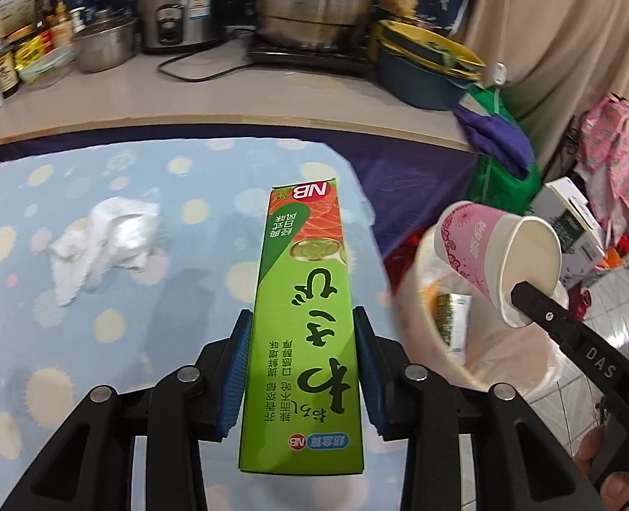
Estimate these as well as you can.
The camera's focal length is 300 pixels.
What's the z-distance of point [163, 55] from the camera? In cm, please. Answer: 56.0 cm
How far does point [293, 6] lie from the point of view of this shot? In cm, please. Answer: 44.2 cm
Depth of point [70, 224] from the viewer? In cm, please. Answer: 28.6 cm
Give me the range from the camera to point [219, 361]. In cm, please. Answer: 8.5 cm
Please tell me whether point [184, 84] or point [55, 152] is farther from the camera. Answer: point [184, 84]
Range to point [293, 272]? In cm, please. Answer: 12.2 cm
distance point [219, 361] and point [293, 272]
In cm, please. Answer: 4.9 cm
